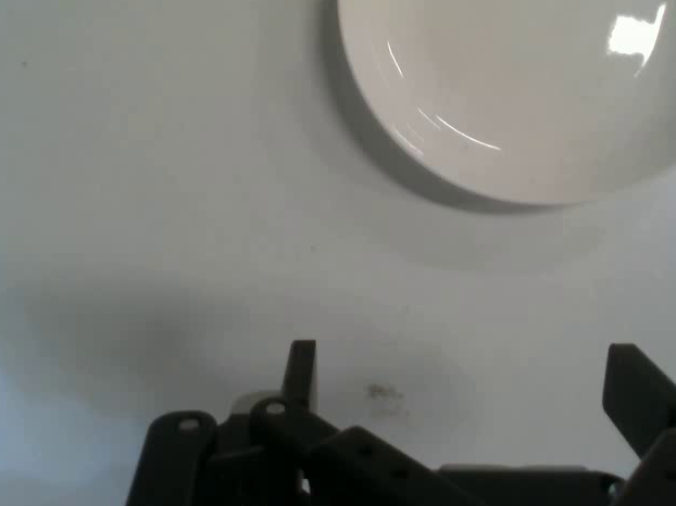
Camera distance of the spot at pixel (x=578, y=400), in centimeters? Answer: 32 cm
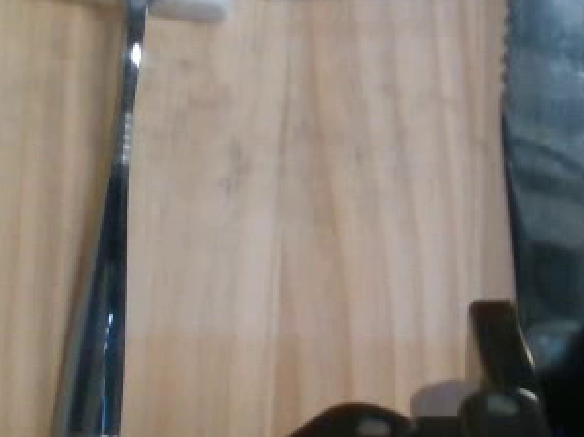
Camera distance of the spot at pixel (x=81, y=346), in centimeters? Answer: 36 cm
